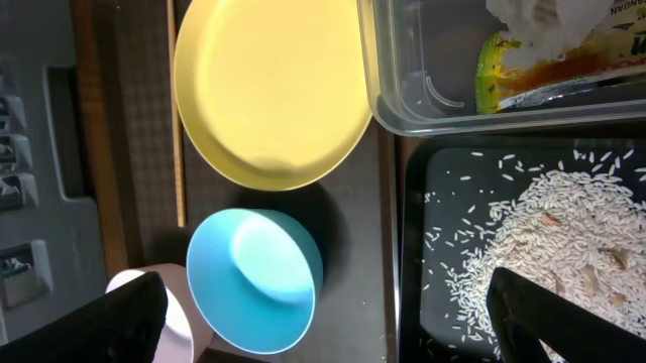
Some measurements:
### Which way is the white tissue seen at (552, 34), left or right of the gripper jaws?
right

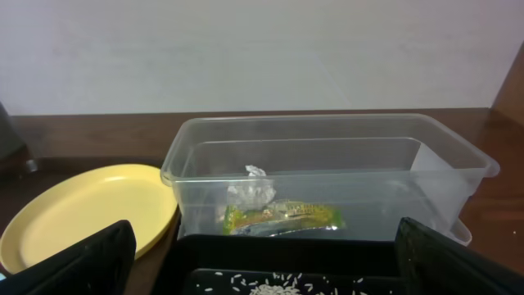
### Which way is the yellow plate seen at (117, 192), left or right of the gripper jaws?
left

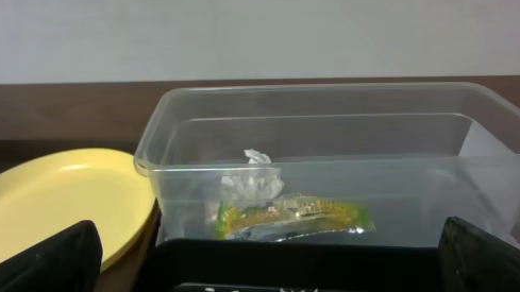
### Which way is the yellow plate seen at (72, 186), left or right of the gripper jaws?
left

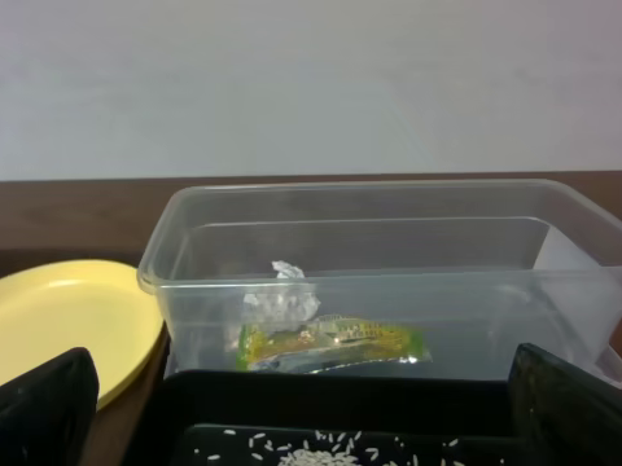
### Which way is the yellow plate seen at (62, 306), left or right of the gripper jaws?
left

